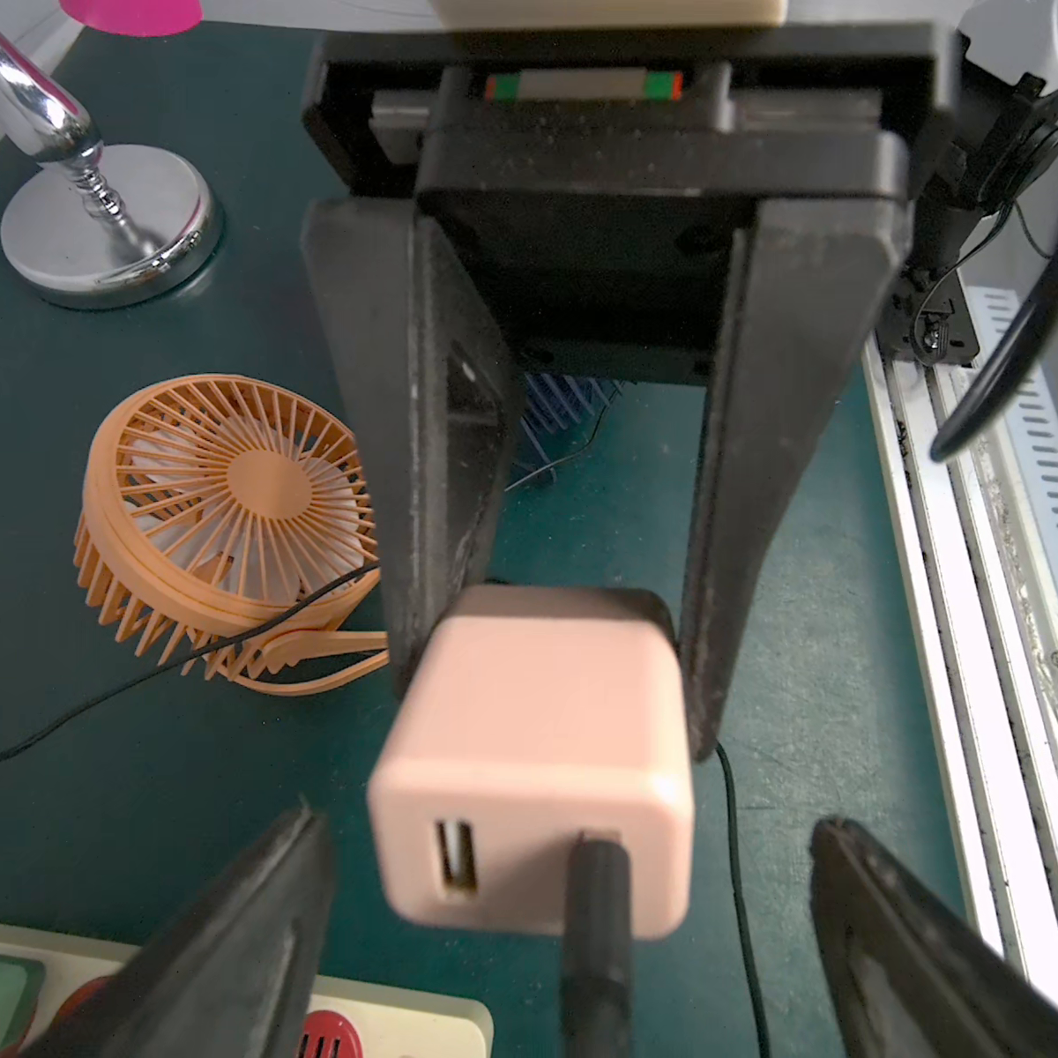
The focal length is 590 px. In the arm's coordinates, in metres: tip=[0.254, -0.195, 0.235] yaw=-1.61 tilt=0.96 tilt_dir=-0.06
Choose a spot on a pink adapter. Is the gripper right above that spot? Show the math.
Pink adapter: pixel (540, 733)
Spot straight below the gripper: (573, 849)
Offset right in the picture ≈ -0.006 m
Offset up in the picture ≈ 0.013 m
Picture right, in the arm's axes = (cos(yaw), sin(yaw)) = (cos(-1.61), sin(-1.61)) = (-0.039, -0.999)
Picture up, in the arm's axes = (-sin(yaw), cos(yaw)) = (0.999, -0.039)
Move = offset right · picture right + offset up · picture up = -0.006 · (-0.039, -0.999) + 0.013 · (0.999, -0.039) = (0.013, 0.005) m
New position = tip + move = (0.254, -0.195) + (0.013, 0.005) = (0.267, -0.190) m
Length of the move = √(0.013² + 0.005²) = 0.014 m
Lined up (within 0.02 m)? 0.014 < 0.02, so yes
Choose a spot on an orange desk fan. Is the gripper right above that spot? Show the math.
Orange desk fan: pixel (230, 521)
Spot straight below the gripper: (573, 849)
Offset right in the picture ≈ -0.143 m
Offset up in the picture ≈ 0.116 m
Picture right, in the arm's axes = (cos(yaw), sin(yaw)) = (cos(-1.61), sin(-1.61)) = (-0.039, -0.999)
Picture up, in the arm's axes = (-sin(yaw), cos(yaw)) = (0.999, -0.039)
Move = offset right · picture right + offset up · picture up = -0.143 · (-0.039, -0.999) + 0.116 · (0.999, -0.039) = (0.121, 0.138) m
New position = tip + move = (0.254, -0.195) + (0.121, 0.138) = (0.375, -0.057) m
Length of the move = √(0.121² + 0.138²) = 0.184 m
Lined up (within 0.02 m)? 0.184 ≥ 0.02, so no
